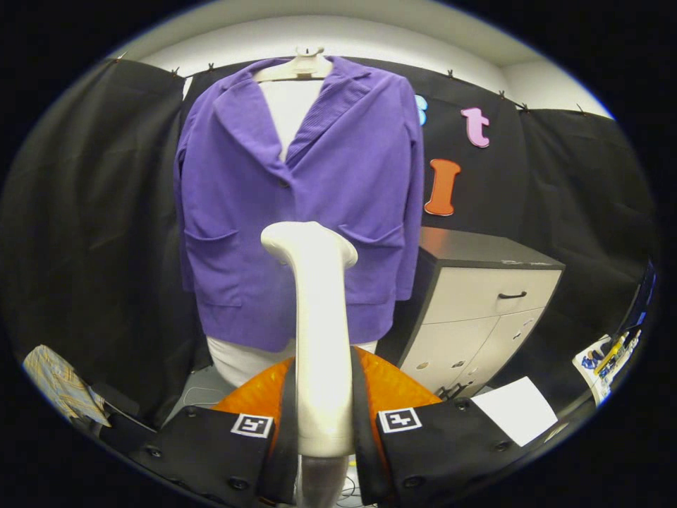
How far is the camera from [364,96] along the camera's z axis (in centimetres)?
30.1

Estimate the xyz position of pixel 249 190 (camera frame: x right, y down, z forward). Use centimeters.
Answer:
(-13.6, -11.5, 32.8)

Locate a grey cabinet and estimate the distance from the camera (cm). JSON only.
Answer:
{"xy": [482, 303], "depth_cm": 47.7}

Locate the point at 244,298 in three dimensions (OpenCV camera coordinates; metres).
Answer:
(-0.161, 0.086, 0.366)

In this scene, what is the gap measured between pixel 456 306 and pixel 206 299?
0.52 m

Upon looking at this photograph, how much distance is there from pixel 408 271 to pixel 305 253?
319mm

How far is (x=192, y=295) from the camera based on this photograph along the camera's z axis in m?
1.04

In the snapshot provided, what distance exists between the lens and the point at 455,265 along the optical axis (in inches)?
16.33

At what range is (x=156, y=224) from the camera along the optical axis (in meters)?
0.81

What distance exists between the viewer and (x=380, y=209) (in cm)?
35.7

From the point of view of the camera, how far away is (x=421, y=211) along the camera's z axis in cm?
41.1

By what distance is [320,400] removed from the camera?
0.08 metres

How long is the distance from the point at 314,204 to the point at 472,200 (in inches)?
41.07

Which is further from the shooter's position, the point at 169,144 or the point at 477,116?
the point at 477,116

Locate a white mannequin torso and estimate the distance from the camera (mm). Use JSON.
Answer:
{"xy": [249, 360], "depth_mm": 424}

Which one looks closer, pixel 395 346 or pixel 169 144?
pixel 395 346

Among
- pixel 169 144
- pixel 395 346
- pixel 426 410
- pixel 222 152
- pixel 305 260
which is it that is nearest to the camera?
pixel 426 410

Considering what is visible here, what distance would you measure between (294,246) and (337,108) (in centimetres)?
30.2

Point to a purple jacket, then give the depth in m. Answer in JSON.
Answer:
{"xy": [299, 190], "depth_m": 0.320}

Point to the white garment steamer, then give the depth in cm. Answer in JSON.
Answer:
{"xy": [320, 324], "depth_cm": 12.0}

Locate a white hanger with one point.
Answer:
[300, 64]

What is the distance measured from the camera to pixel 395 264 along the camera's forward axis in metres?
0.37
